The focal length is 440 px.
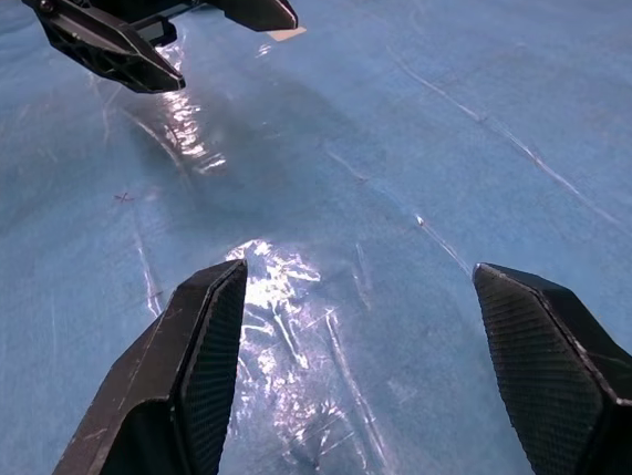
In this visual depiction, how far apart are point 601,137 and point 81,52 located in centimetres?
22.8

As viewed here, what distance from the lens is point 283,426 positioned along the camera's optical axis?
141 millimetres

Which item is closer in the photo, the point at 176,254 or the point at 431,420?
the point at 431,420

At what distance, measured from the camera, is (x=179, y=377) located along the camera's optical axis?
0.063 meters

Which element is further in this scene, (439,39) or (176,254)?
(439,39)

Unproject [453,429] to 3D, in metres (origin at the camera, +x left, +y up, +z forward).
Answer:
(-0.040, -0.056, 0.129)

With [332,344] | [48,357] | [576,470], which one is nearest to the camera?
[576,470]

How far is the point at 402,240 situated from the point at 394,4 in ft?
0.759

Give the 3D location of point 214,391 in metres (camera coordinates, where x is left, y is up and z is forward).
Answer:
(0.017, -0.026, 0.075)

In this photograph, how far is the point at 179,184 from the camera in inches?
9.28

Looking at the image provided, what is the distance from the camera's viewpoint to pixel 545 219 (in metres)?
0.170

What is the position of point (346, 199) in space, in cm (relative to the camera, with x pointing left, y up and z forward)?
(-1.4, 1.7, 20.0)

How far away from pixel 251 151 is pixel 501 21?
0.180 m

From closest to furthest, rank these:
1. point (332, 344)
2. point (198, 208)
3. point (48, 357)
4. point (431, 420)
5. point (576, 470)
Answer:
1. point (576, 470)
2. point (431, 420)
3. point (332, 344)
4. point (48, 357)
5. point (198, 208)

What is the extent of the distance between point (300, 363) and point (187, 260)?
7.6 centimetres

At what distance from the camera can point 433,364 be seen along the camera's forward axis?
14.3 cm

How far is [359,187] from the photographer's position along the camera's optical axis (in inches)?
8.02

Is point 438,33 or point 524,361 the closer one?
point 524,361

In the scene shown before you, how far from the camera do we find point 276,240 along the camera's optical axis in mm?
193

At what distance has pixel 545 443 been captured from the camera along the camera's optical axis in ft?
0.245

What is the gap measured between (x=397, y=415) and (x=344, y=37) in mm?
263

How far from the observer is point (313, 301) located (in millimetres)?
168

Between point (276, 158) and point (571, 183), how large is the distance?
138mm
